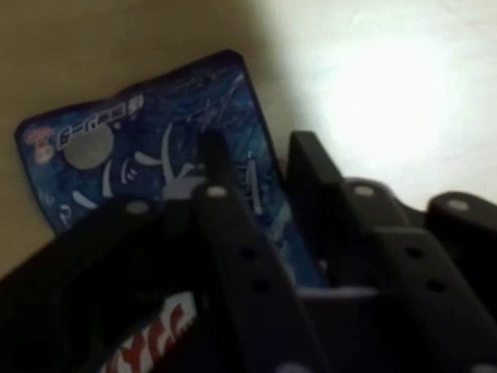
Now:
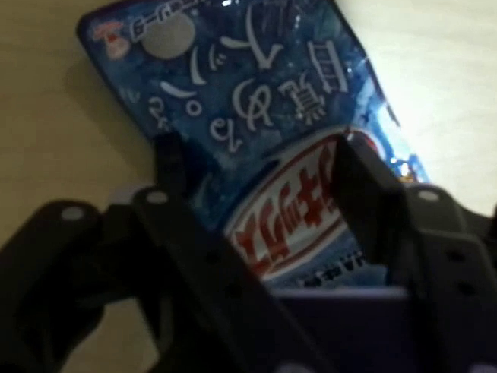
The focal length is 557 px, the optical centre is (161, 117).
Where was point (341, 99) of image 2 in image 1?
moved
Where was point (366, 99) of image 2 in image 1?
moved
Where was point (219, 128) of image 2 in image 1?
hidden
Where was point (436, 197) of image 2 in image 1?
on the gripper
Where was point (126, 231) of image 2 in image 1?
on the gripper
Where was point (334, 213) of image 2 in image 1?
moved
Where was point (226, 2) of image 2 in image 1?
moved
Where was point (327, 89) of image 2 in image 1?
moved
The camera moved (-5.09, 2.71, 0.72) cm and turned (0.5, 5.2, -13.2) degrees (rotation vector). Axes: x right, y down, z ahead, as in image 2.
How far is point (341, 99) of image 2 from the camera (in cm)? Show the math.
Same point in image 1: it moved, so can't triangulate
Estimated depth ≈ 16.2 cm
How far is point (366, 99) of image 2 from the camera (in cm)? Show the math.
Same point in image 1: it moved, so can't triangulate
Estimated depth ≈ 16.2 cm
